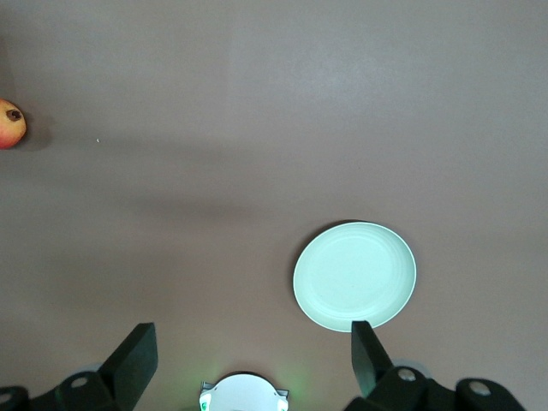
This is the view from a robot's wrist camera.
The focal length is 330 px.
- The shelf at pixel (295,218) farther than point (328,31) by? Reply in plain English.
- No shelf in view, so I can't say.
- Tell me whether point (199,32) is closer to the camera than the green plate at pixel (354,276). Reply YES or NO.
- YES.
